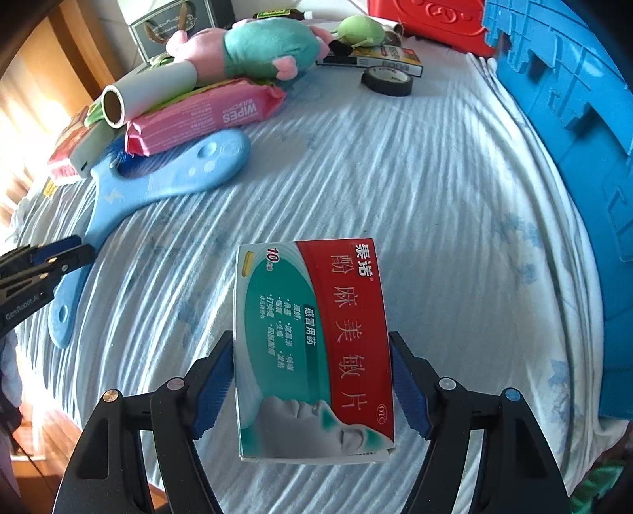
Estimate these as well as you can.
> What's the depth to pixel column 511, row 193? Answer in inches. Tell me briefly.
Depth: 5.7 inches.
> Find the distance between pixel column 325, row 446 and the camera. Answer in inches. Answer in a sentence.
The depth is 3.1 inches.
> What's the distance to pixel column 312, row 419 from the camera position? Answer in inches. Tell me briefly.
Close to 3.3 inches.
